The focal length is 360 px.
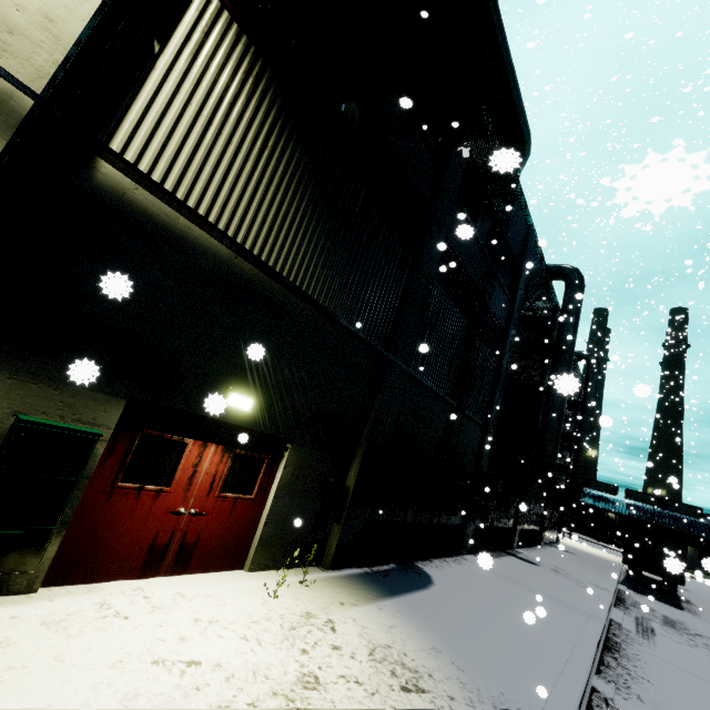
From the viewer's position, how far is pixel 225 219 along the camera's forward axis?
5.38 meters

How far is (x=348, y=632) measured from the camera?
5.33m

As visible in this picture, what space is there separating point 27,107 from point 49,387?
285 centimetres

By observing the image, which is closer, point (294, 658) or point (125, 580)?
point (294, 658)

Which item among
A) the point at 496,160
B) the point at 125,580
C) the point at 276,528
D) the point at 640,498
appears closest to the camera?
the point at 496,160

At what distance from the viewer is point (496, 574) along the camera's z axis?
12.2 meters

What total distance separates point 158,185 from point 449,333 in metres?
9.18

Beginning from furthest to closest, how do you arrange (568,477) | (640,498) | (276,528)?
(640,498) > (568,477) > (276,528)

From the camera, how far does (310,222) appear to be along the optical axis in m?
6.65

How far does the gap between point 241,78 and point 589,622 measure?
1488 centimetres

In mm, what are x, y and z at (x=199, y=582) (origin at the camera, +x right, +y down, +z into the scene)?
(-2362, 3454, 5379)

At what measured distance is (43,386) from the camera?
3.92 m

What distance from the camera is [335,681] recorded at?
4.16m

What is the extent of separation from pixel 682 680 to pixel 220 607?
1134 centimetres

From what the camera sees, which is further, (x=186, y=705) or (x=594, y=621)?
(x=594, y=621)

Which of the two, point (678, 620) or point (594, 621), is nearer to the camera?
point (594, 621)

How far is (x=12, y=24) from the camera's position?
11.0 feet

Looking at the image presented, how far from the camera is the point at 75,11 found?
3705mm

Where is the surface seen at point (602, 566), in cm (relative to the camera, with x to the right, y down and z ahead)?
(1716, 1462, 2456)

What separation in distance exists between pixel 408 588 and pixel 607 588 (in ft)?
46.5

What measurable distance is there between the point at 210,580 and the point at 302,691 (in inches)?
95.7

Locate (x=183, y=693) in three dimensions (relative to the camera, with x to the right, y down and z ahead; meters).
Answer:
(-1.60, 3.15, 3.30)

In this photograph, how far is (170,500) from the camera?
521 cm
